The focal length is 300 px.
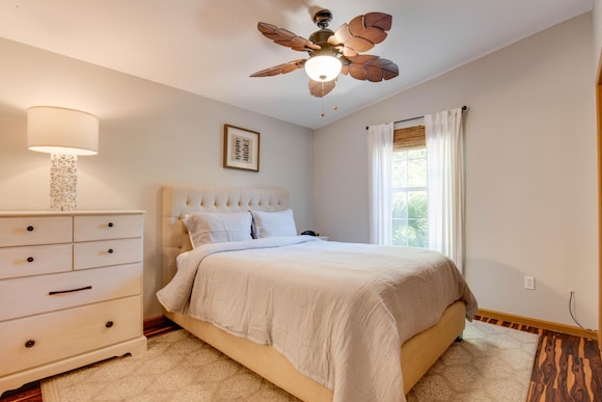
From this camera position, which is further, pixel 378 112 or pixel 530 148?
pixel 378 112

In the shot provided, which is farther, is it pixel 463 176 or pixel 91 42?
pixel 463 176

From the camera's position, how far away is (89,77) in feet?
7.92

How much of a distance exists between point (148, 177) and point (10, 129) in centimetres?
95

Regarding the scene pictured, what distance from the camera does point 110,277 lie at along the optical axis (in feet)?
6.73

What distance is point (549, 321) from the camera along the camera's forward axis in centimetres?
260

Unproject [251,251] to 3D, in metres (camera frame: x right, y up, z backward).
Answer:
(-0.38, -0.40, -2.31)

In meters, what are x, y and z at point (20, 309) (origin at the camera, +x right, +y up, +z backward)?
(-1.62, -0.62, -1.71)

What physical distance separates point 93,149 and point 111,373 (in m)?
1.50

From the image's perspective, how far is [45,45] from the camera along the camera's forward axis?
7.12 feet

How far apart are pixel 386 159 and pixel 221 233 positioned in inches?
84.1

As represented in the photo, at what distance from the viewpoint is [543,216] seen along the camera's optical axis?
8.75 ft

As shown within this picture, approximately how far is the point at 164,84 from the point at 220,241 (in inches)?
63.1

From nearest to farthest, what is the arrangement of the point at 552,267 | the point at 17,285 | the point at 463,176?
the point at 17,285 < the point at 552,267 < the point at 463,176

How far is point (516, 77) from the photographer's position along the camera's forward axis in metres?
2.82

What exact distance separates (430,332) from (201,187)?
2.37m

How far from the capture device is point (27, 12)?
73.9 inches

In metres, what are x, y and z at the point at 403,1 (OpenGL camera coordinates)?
(0.74, 1.45, -2.16)

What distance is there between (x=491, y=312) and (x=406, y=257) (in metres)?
1.57

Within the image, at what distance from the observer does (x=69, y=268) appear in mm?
1887

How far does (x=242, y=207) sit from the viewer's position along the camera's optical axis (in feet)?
11.0

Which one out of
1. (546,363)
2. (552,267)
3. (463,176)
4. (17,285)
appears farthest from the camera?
(463,176)

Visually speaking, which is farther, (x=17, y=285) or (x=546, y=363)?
(x=546, y=363)
